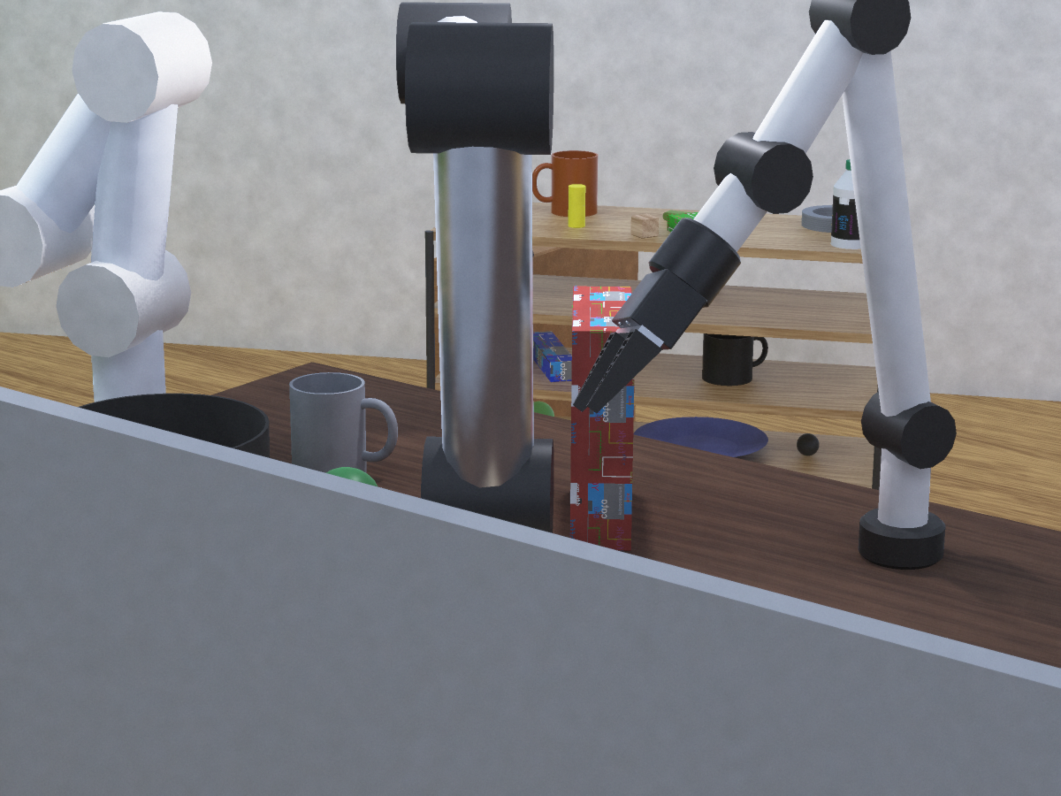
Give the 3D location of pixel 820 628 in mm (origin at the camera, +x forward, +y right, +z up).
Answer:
(988, 138, -110)

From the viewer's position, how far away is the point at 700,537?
193.1 centimetres

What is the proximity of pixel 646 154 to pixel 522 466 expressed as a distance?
327.9cm

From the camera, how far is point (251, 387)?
7.812ft

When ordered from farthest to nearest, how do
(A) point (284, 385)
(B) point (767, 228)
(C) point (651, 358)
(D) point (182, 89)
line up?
1. (B) point (767, 228)
2. (A) point (284, 385)
3. (D) point (182, 89)
4. (C) point (651, 358)

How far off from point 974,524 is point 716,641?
0.993m

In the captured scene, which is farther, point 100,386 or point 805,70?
point 100,386

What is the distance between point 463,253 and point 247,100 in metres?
3.598

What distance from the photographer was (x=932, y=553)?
73.00 inches

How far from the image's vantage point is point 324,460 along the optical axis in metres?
2.053

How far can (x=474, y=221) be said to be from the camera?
1.587m

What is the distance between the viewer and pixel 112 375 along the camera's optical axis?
208.1 centimetres

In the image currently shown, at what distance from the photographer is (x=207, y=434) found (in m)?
1.963

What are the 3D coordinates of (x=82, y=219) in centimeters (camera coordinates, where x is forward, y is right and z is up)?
(208.0, -44.9, 17.9)

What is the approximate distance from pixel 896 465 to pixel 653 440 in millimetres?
408

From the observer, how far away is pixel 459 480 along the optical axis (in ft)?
5.598

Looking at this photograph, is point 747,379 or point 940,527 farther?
point 747,379

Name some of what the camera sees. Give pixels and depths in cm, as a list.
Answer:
- mug (334,422): 204.3 cm
